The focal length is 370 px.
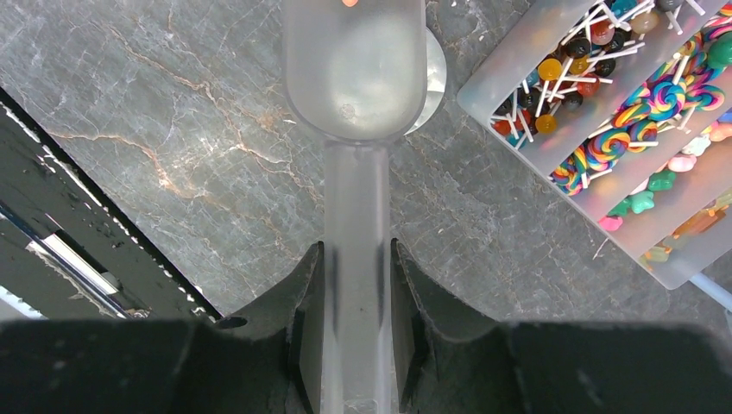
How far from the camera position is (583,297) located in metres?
0.431

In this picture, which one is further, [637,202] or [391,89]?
[637,202]

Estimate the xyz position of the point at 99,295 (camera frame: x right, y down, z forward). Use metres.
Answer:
(-0.230, 0.076, 0.322)

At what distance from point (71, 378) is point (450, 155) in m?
0.298

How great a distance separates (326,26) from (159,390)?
5.27 inches

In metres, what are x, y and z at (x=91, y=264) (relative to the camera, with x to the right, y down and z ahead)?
(-0.227, 0.047, 0.307)

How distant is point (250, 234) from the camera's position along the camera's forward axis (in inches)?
12.47

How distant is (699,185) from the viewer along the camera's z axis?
1.035ft

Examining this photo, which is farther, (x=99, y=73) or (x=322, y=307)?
(x=99, y=73)

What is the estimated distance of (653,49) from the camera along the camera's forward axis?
0.797ft

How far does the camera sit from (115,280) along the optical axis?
1.047 ft

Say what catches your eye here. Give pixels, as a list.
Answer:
- clear plastic scoop [356,69]

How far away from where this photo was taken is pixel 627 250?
0.320 metres

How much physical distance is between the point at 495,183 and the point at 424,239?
3.20 inches

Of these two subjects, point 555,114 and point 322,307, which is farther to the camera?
point 555,114

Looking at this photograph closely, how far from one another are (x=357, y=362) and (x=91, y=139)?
248mm

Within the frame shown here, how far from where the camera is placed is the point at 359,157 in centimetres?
14.0

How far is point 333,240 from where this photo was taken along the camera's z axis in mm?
138
